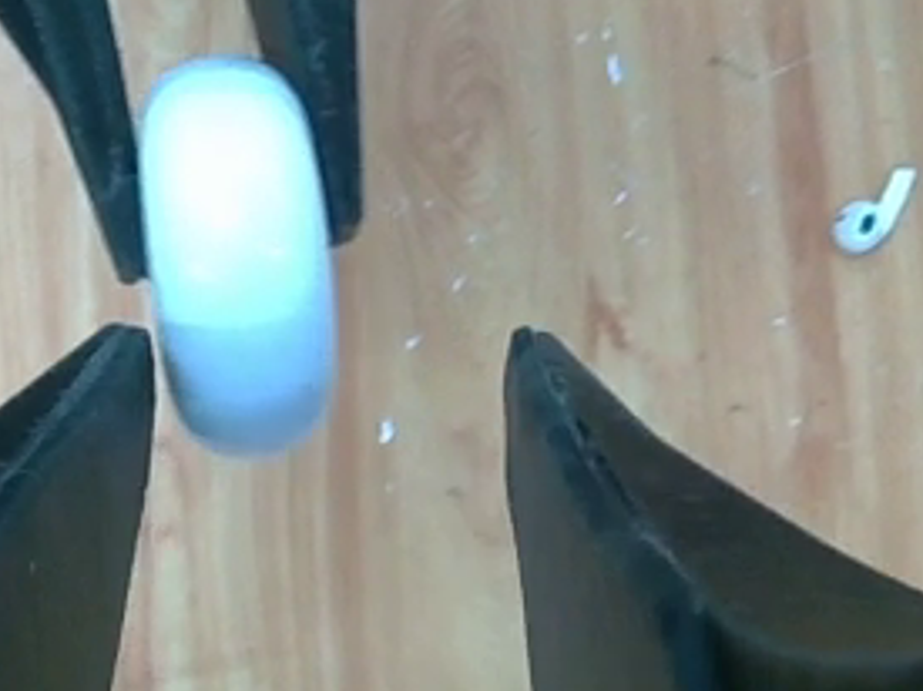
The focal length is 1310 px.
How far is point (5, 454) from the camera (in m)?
0.104
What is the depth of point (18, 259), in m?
0.371
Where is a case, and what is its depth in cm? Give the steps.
Position in the image: (239, 253)
Edge pixels: (221, 60), (258, 454)
Size in pixels = √((258 − 221)² + (454 − 60)²) = 396 px
Physical size ≈ 4.8 cm
Distance from the camera = focal length × physical size ÷ size in pixels = 1310 × 4.8 ÷ 396 = 15.9 cm
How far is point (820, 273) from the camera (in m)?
0.386
